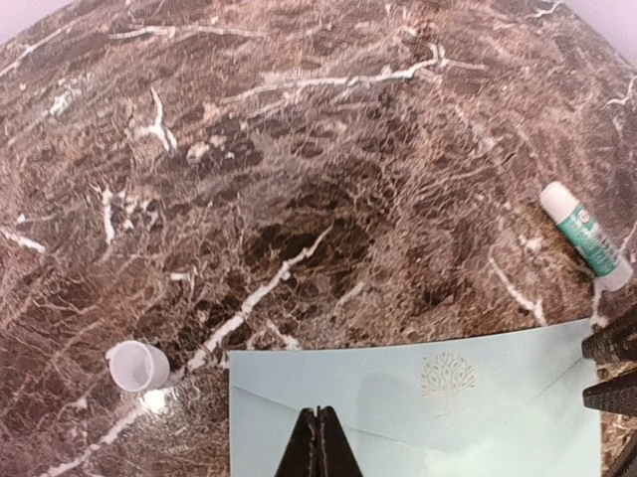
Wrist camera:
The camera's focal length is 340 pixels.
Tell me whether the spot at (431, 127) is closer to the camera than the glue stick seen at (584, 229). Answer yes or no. no
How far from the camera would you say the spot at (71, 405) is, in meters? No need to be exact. Roughly 0.14 meters.
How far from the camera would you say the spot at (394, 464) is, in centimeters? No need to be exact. The spot at (394, 464) sits about 14 centimeters away.
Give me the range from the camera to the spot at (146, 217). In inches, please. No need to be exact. 7 inches.
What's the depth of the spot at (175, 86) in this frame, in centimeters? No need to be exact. That's 23 centimeters.
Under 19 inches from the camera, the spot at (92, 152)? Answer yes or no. yes
